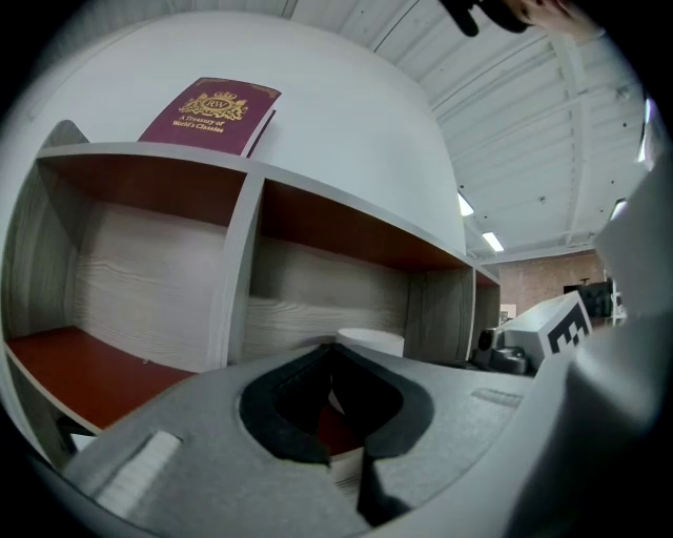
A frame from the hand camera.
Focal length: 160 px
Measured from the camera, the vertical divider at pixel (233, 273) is 0.076 m away.
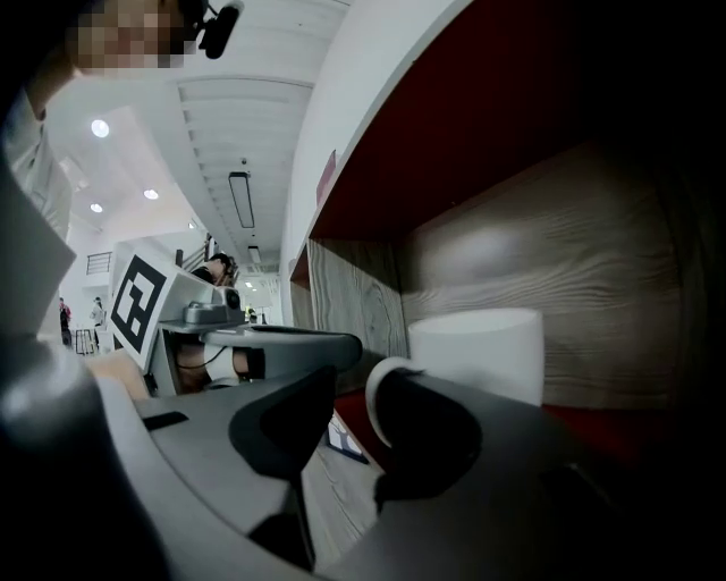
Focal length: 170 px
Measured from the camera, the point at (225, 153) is 1.233 m away.
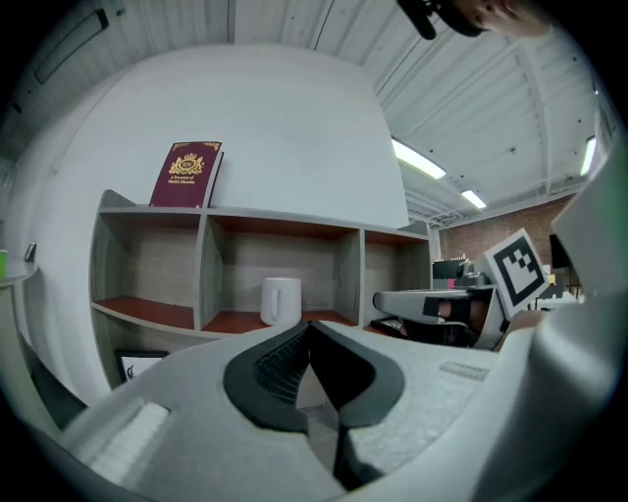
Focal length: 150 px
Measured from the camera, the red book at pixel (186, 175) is 0.273 m away.
